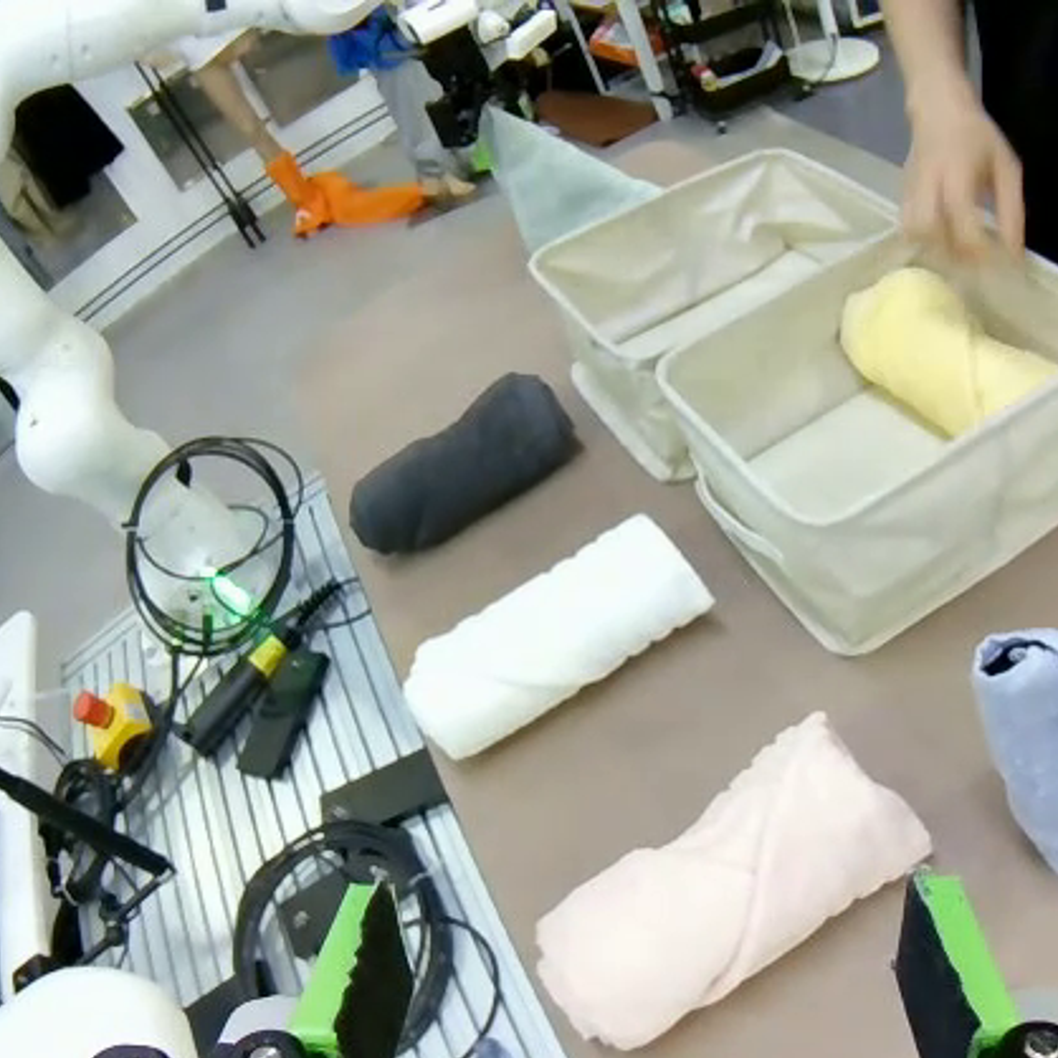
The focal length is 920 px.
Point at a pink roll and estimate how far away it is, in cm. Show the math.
Position in the image: (725, 889)
Endpoints: (564, 1015), (875, 780)
Apparent span = sqrt((875 - 564)^2 + (1015 - 780)^2) = 390 px
Real span: about 21.2 cm
Depth = focal length * real span / apparent span = 920 * 21.2 / 390 = 50.0 cm
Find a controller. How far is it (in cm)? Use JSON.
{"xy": [256, 687], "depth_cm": 95.7}
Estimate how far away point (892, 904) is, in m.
0.516
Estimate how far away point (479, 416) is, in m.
0.760
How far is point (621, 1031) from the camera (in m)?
0.461
